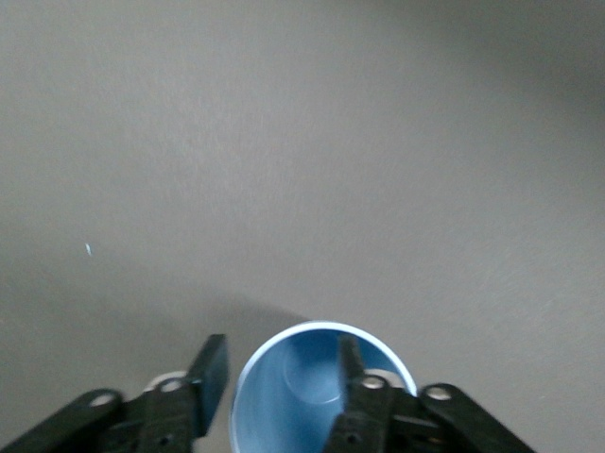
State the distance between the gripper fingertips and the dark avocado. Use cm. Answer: This image doesn't seem to have a dark avocado in it.
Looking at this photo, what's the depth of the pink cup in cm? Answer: I can't find the pink cup in this picture.
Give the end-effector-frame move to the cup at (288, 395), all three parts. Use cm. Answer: Right 0.0 centimetres, down 4.3 centimetres and forward 5.3 centimetres.
